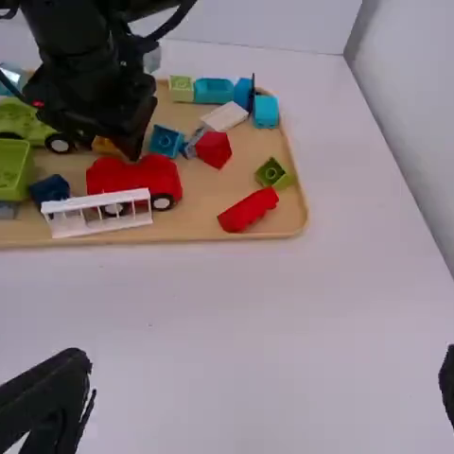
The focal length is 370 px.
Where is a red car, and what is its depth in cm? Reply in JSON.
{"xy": [153, 172], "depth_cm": 40.0}
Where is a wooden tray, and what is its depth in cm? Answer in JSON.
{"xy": [212, 189], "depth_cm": 44.0}
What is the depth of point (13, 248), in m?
0.352
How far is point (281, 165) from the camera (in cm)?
44.3
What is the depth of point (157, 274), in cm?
36.7
